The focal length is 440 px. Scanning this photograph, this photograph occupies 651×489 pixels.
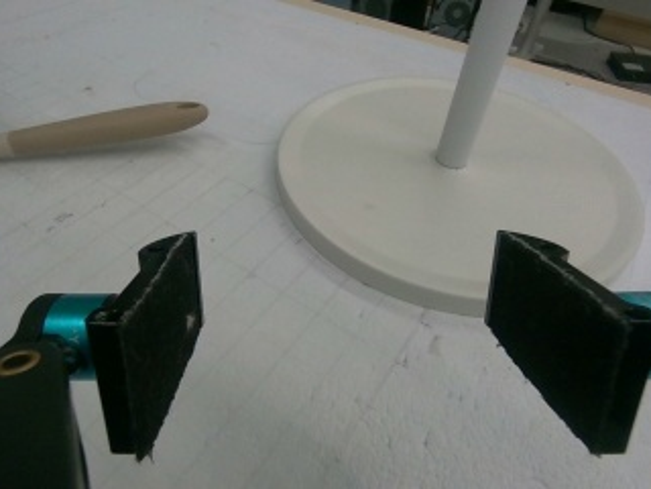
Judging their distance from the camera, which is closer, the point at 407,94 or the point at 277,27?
the point at 407,94

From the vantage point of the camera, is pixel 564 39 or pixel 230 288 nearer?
pixel 230 288

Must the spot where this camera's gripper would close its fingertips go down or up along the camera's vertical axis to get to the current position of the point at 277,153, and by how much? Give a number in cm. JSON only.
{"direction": "up", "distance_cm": 6.0}

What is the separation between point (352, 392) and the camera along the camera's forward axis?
0.175 m

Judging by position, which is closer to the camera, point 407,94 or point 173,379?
point 173,379

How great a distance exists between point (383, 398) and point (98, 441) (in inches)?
4.20

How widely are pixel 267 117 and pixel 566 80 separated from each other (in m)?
0.255

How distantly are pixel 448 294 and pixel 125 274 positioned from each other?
15.1 centimetres

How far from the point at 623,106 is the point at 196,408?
14.78 inches

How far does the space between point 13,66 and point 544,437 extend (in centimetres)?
43.6

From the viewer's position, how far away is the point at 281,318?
0.196 meters

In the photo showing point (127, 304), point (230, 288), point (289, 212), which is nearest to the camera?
point (127, 304)

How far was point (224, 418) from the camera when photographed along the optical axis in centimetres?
16.3

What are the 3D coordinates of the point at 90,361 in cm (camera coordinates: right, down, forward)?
(-3.7, 1.9, 6.8)

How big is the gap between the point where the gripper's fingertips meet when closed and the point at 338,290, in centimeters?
9.8

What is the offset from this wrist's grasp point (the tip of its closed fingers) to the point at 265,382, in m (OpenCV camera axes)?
(-0.026, 0.048, 0.062)

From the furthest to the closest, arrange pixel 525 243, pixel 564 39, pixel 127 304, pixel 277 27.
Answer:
pixel 564 39 → pixel 277 27 → pixel 525 243 → pixel 127 304

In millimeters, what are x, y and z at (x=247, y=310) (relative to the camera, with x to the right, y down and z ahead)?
(-35, 30, 197)

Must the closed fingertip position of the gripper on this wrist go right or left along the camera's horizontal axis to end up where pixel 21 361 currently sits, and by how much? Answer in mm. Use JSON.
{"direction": "left", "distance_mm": 45}

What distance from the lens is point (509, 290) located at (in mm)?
99

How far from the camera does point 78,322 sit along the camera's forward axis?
7.0 cm

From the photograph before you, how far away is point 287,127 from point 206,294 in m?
0.129

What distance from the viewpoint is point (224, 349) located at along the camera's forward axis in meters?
0.183

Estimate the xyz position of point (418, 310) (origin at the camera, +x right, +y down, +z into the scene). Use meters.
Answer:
(0.042, 0.030, 0.204)

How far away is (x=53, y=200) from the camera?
0.238 metres

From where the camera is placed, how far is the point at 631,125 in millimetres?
334

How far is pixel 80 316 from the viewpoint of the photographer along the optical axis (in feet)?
0.233
